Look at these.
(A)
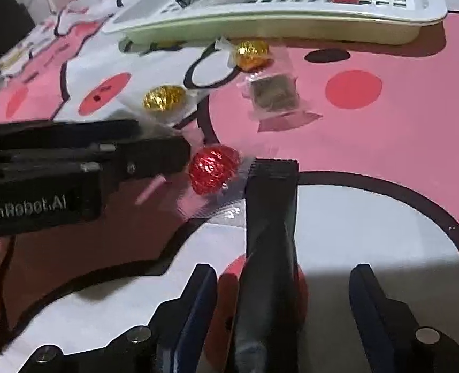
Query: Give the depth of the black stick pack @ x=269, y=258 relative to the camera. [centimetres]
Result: 12.1 centimeters.
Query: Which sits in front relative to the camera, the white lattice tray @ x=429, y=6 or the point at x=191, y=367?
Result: The point at x=191, y=367.
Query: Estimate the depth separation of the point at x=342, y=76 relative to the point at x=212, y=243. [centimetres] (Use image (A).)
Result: 4.6 centimeters.
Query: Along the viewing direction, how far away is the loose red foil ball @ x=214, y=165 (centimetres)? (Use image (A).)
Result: 15.5 centimeters.
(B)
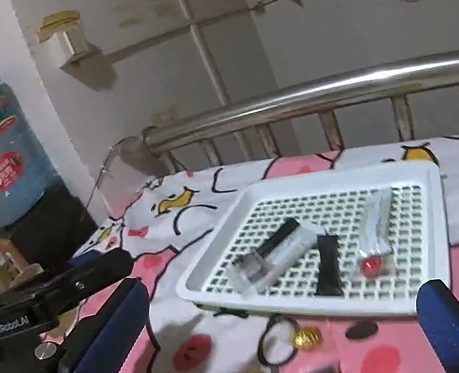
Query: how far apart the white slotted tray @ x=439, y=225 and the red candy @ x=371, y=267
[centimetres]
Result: 8.7 centimeters.
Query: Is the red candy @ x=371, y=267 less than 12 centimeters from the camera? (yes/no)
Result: No.
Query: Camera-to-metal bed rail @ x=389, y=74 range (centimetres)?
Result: 47.9 centimeters.
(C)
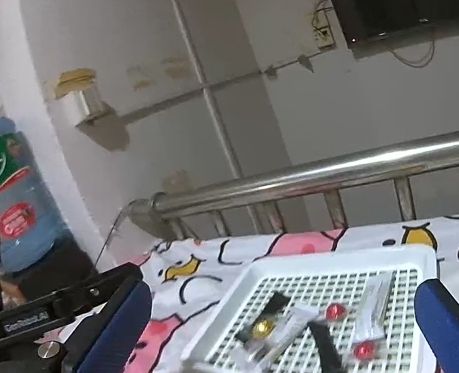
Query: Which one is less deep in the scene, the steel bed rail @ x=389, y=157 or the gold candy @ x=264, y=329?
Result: The gold candy.
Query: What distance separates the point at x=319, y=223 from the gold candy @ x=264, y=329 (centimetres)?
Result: 153.6 centimeters.
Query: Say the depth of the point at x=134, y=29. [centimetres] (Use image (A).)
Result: 26.8 centimeters.
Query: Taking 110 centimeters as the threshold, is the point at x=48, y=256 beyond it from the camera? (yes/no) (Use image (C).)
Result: No.
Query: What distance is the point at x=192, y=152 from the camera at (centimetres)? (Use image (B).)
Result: 81.8 centimeters.
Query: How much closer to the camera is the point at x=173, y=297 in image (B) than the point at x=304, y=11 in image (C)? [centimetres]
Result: 96.2 centimeters.
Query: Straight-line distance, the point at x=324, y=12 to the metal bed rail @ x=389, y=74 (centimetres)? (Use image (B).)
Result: 110.5 centimeters.
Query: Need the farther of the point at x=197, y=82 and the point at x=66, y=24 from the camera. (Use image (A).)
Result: The point at x=66, y=24.
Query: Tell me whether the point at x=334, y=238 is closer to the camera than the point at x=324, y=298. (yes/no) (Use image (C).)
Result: No.
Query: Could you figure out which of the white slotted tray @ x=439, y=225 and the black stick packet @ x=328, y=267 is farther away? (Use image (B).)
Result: The black stick packet.
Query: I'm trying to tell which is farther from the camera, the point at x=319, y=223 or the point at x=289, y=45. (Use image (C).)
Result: The point at x=319, y=223.
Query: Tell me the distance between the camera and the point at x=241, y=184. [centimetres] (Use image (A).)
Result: 16.6 centimeters.
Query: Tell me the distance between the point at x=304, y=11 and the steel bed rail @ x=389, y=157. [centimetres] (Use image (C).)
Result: 118.9 centimeters.
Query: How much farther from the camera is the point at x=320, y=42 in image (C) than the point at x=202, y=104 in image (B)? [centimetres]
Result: 25.4 centimeters.
